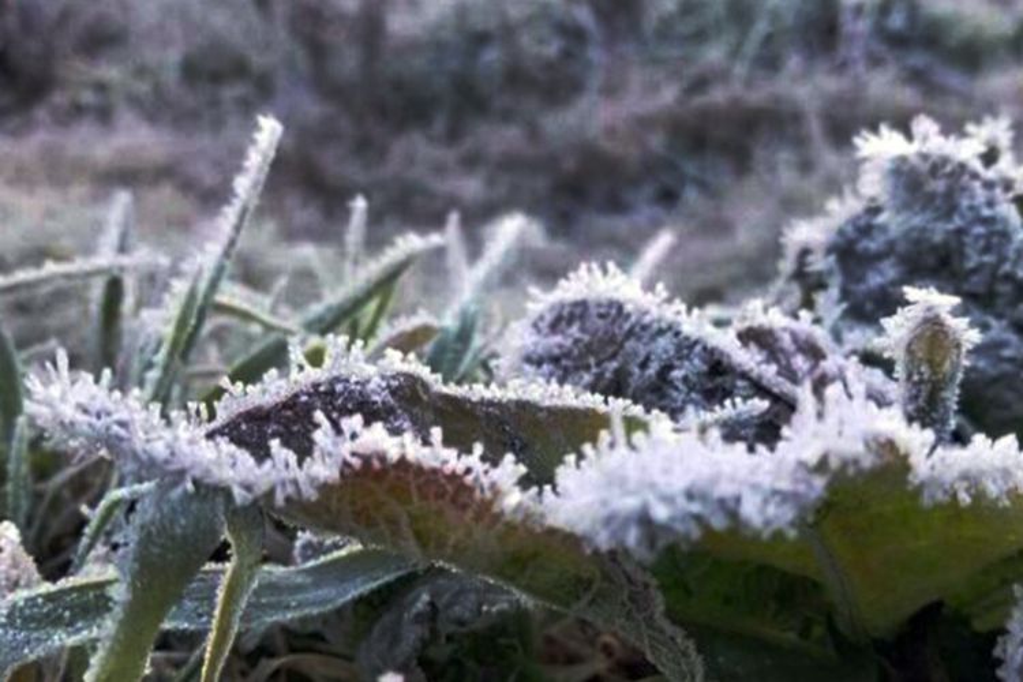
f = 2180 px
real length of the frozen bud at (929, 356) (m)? 0.019 meters.
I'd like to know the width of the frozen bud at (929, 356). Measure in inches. 0.5 inches.
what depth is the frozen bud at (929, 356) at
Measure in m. 0.277 meters.
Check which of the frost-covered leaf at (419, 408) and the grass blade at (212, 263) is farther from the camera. The grass blade.
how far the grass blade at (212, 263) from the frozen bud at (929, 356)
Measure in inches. 6.5 inches.
